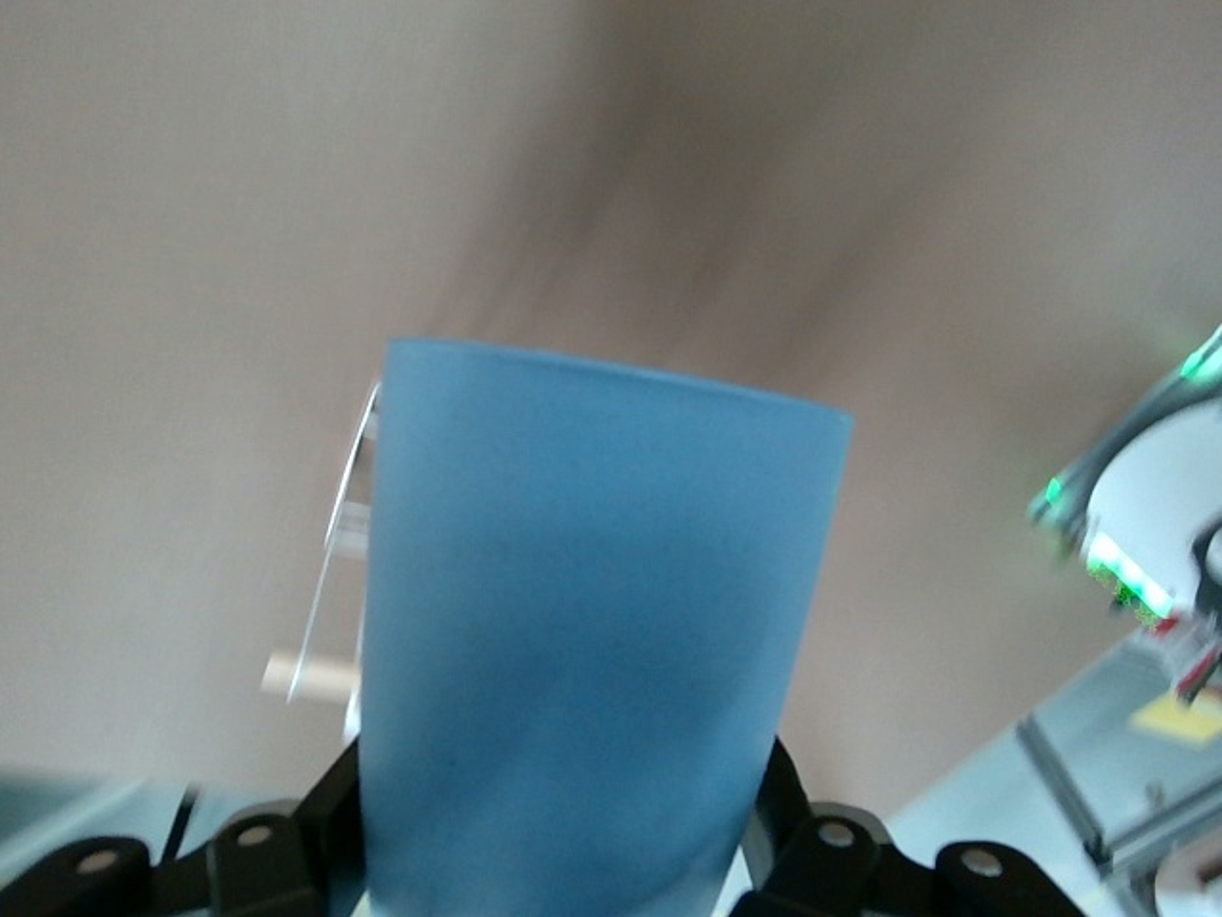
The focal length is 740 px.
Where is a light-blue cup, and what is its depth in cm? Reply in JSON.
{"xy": [592, 650], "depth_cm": 9.7}
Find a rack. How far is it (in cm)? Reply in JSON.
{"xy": [354, 501], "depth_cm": 50.3}
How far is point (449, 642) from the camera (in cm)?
9.9
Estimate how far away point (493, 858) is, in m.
0.105
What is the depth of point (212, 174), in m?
0.365
